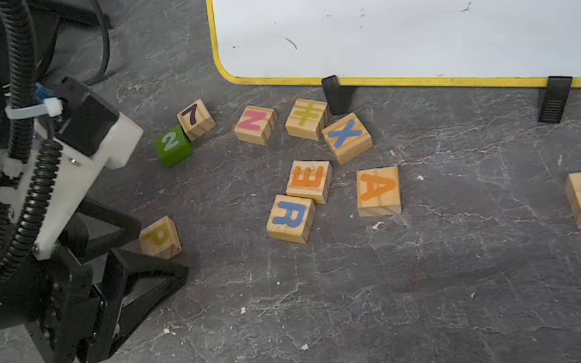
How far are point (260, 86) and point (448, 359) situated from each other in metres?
0.278

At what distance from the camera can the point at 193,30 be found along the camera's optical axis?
500 millimetres

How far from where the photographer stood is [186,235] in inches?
13.66

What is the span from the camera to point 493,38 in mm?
300

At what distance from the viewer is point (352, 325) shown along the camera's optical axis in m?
0.272

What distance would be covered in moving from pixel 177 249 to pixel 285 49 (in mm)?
185

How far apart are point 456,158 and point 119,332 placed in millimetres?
262

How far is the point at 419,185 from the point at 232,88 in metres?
0.214

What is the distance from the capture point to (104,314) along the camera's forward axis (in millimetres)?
232

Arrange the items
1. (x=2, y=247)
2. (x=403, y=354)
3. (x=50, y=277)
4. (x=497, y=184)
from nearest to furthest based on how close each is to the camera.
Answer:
1. (x=2, y=247)
2. (x=50, y=277)
3. (x=403, y=354)
4. (x=497, y=184)

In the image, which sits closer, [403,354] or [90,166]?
[90,166]

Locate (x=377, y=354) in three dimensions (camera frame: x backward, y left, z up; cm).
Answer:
(-26.0, -5.3, -10.1)

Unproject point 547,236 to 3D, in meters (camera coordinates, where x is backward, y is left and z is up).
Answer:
(-0.268, -0.157, -0.032)

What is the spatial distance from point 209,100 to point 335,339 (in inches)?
10.31

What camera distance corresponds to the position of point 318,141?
35.7cm

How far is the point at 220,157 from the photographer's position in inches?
14.98

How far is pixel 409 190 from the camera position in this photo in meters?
0.310

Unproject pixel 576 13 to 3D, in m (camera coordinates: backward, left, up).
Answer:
(-0.279, -0.179, 0.099)

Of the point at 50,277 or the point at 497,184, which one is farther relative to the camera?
the point at 497,184

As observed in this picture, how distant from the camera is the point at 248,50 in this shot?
370 millimetres

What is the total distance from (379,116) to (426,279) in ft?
0.444

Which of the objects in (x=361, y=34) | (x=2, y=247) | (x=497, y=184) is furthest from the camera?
(x=361, y=34)

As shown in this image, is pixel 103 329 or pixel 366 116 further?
pixel 366 116
